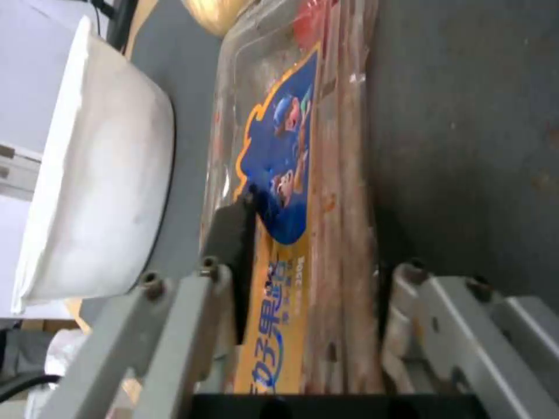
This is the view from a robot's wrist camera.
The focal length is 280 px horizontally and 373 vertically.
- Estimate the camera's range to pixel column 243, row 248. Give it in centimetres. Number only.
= 9.7
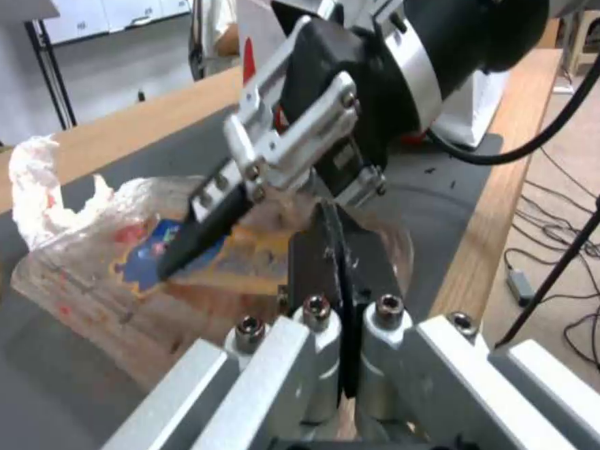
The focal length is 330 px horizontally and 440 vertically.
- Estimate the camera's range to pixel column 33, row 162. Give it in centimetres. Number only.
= 24.6
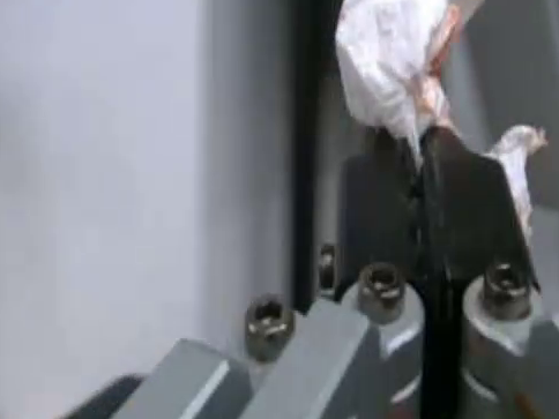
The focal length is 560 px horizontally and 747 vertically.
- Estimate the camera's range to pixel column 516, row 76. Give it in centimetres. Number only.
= 149.5
